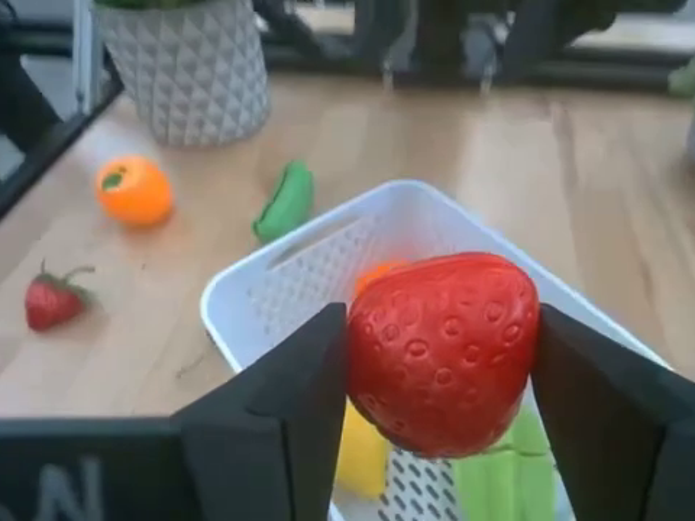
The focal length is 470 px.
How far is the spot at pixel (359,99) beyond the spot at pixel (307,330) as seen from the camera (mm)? 424 mm.
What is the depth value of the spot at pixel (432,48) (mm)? 502 mm.
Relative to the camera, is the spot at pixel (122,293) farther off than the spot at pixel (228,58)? No.
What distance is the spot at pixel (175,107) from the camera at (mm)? 432 mm.
